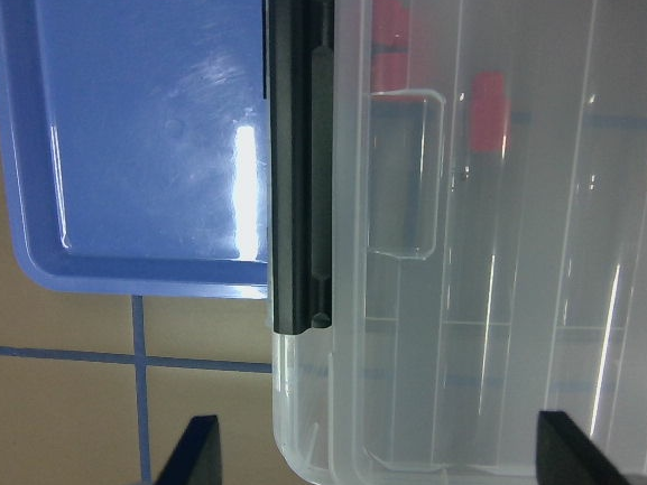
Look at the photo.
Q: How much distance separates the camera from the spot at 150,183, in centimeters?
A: Estimated at 44.1cm.
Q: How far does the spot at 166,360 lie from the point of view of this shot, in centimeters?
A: Around 48.8cm.
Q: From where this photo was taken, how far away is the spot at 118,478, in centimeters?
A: About 52.8cm.
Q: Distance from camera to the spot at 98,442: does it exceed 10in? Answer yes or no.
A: yes
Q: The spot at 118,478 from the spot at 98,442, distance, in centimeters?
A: Straight line: 4.4cm.
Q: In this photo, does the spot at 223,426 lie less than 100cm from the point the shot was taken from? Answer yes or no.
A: yes
